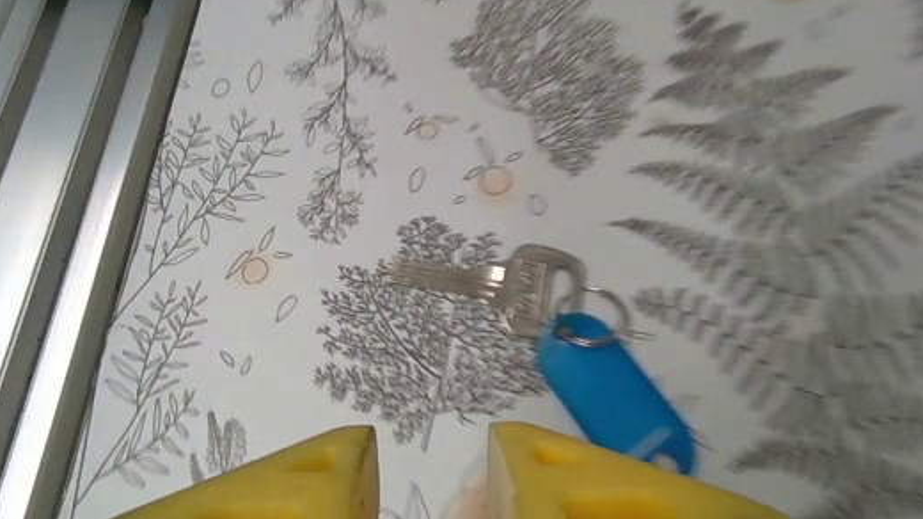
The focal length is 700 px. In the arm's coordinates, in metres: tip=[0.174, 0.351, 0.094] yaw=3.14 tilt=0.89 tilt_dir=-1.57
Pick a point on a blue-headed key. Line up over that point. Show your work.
Blue-headed key: pixel (616, 404)
Going straight down, the gripper lands at: (435, 488)
Offset right in the image ≈ 0.045 m
Offset up in the image ≈ 0.018 m
Image right, in the arm's axes = (cos(yaw), sin(yaw)) = (cos(3.14), sin(3.14)) = (-1.000, 0.002)
Image up, in the arm's axes = (-sin(yaw), cos(yaw)) = (-0.002, -1.000)
Move = offset right · image right + offset up · image up = 0.045 · (-1.000, 0.002) + 0.018 · (-0.002, -1.000) = (-0.045, -0.018) m
New position = tip + move = (0.174, 0.351) + (-0.045, -0.018) = (0.129, 0.333) m
Distance to move = √((-0.045)² + (-0.018)²) = 0.048 m
Lined up to begin with (within 0.02 m)? 0.048 ≥ 0.02, so no
